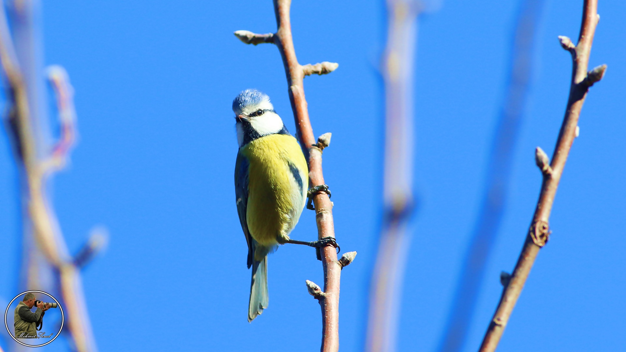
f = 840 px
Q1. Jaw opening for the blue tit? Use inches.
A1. 1.3 inches wide.

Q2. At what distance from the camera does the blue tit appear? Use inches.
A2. Depth: 15.4 inches.

